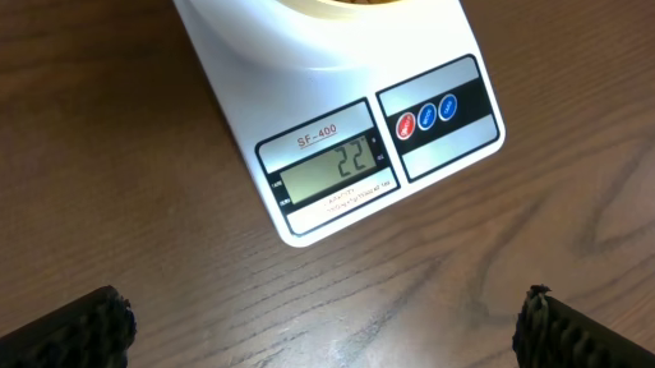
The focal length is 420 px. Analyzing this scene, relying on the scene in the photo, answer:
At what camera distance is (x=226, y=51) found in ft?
0.69

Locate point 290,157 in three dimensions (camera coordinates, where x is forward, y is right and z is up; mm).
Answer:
(220, -20, 14)

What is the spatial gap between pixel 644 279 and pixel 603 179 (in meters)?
0.08

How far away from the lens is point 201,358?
0.748 ft

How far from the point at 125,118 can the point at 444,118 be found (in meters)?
0.18

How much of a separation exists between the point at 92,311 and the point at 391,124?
181mm

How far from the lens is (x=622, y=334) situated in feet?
0.95

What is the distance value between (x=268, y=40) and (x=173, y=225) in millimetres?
111

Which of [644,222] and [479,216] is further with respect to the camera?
[644,222]

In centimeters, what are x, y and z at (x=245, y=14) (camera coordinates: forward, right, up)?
(19.9, -4.0, 8.2)

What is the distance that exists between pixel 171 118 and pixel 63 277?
0.10 m

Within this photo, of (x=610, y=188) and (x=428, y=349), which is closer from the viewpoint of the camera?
(x=428, y=349)

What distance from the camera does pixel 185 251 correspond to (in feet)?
0.74

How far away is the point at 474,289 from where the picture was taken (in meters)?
0.26

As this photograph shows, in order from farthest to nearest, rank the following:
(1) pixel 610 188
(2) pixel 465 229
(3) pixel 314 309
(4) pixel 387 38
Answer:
(1) pixel 610 188 > (2) pixel 465 229 > (3) pixel 314 309 > (4) pixel 387 38

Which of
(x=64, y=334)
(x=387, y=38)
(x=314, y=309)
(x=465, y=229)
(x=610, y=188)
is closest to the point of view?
(x=64, y=334)

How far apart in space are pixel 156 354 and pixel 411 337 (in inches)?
5.75

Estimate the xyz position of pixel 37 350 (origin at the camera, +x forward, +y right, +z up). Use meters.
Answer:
(0.070, -0.048, -0.028)

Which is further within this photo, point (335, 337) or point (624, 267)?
point (624, 267)

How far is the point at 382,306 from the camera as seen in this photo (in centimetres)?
25.1

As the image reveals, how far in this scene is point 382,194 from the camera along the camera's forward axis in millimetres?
237

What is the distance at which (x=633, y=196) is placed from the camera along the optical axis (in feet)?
0.96

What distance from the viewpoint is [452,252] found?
261 mm
